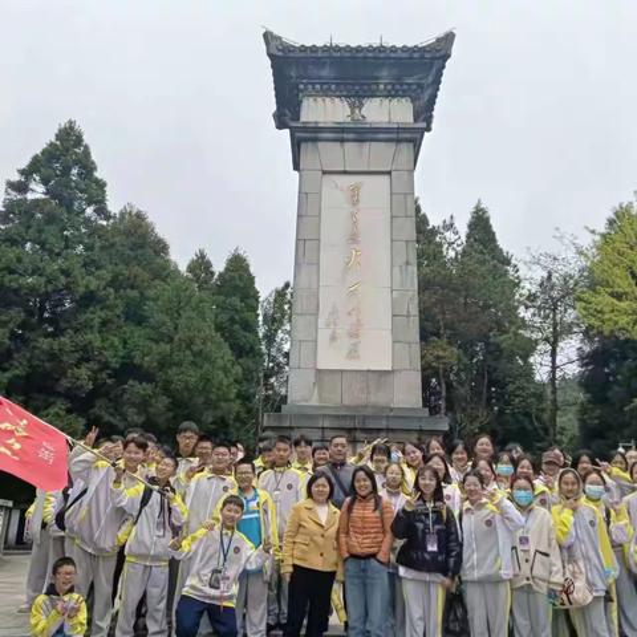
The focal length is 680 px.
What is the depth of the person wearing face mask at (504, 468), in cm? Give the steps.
Edge pixels: (504, 451), (504, 490)
Physical size ~ 36.6 cm
Size in the image = 490 - 451 = 39 px
Distance from the camera = focal length * physical size / size in the image = 680 * 36.6 / 39 = 638.2 cm
